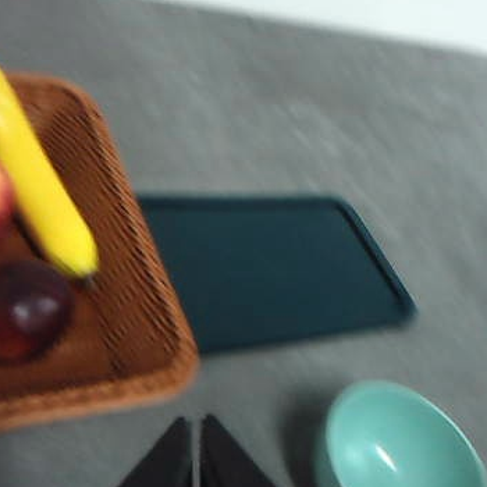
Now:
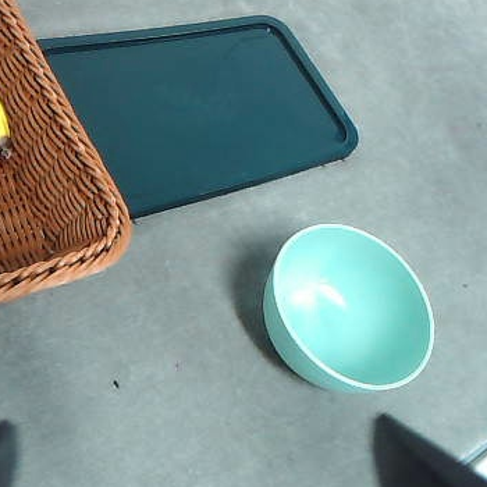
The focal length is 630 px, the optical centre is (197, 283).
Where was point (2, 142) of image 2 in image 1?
[88, 274]
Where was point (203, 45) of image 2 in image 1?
[273, 213]
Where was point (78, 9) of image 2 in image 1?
[166, 173]
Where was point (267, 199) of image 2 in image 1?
[323, 357]
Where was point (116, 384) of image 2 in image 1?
out of view
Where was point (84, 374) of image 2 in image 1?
out of view
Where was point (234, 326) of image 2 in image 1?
[282, 478]
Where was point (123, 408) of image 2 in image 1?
out of view
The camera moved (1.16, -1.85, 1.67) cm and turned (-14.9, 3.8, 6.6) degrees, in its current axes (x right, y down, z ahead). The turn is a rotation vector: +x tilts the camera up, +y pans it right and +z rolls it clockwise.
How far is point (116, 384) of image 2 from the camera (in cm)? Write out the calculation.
In image 1: out of view, so can't triangulate
Depth by eye ~ 39.4 cm
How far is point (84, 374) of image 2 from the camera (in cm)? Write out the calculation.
In image 1: out of view, so can't triangulate
Depth by eye ~ 38.7 cm
